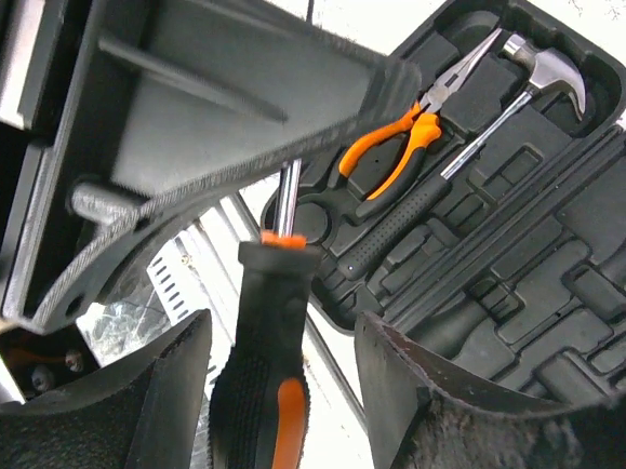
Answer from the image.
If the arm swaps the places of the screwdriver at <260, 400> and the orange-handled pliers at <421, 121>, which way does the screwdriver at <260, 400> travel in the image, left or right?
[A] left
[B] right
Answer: [B]
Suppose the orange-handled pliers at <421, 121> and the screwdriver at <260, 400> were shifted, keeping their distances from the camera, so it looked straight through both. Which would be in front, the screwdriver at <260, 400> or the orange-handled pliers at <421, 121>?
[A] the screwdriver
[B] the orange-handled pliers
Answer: [A]
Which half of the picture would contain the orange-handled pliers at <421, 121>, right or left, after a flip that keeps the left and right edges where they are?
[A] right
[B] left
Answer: [A]
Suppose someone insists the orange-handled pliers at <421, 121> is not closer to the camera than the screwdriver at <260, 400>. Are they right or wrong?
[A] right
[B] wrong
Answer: [A]
